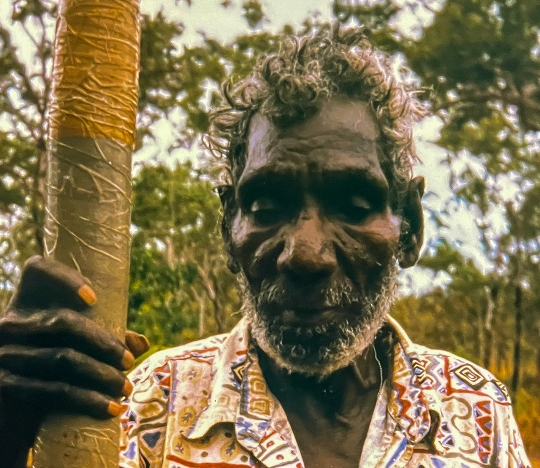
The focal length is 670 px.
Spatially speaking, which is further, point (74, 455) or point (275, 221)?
point (275, 221)

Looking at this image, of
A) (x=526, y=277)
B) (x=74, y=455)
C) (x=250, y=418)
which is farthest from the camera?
(x=526, y=277)

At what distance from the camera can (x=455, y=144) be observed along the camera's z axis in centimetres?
684

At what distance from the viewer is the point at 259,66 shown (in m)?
1.63

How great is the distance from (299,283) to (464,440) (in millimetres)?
525

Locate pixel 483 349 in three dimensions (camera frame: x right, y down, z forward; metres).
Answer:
(3.26, 1.78, 10.15)

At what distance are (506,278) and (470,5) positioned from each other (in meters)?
5.00

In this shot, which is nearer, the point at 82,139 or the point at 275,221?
the point at 82,139

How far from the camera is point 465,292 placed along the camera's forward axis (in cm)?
1089

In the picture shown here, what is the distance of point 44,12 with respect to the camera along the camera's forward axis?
4144 millimetres

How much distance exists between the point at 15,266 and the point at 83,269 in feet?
14.7

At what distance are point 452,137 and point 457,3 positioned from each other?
4.51 feet

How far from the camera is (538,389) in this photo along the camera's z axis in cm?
703

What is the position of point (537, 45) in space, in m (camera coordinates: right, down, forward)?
(2.43, -1.71, 6.17)

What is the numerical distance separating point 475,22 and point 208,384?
17.0ft

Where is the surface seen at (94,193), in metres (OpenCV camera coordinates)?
(-0.23, -0.05, 0.88)

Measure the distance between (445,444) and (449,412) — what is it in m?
0.09

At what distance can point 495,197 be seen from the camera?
25.2 feet

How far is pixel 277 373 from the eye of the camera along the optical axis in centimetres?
160

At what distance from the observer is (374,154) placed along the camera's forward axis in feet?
5.07

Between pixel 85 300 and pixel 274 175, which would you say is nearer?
pixel 85 300

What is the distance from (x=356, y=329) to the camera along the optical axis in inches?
61.0

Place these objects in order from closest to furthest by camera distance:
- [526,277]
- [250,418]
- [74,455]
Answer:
1. [74,455]
2. [250,418]
3. [526,277]
